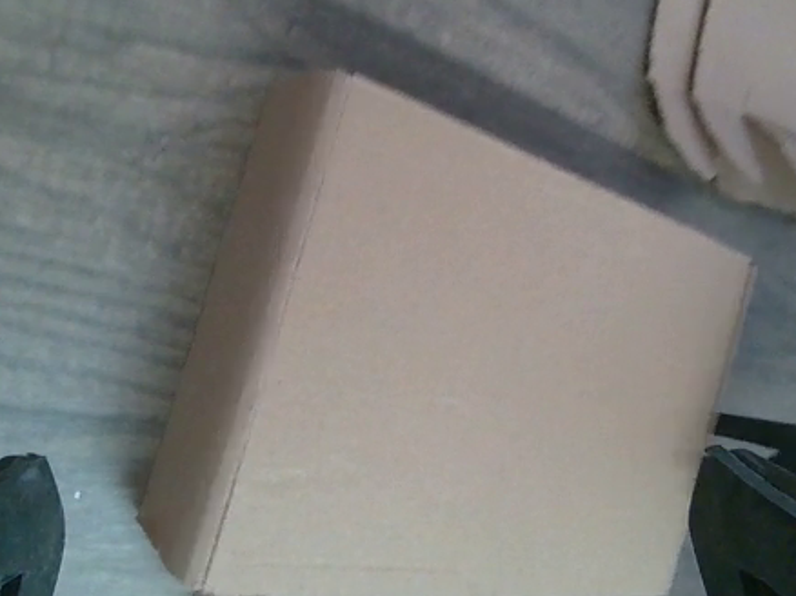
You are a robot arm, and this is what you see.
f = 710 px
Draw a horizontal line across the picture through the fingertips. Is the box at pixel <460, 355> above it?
yes
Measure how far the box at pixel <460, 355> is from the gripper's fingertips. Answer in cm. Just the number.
18.2
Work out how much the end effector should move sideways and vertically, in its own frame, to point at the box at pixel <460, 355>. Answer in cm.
3.3 right, 8.5 down
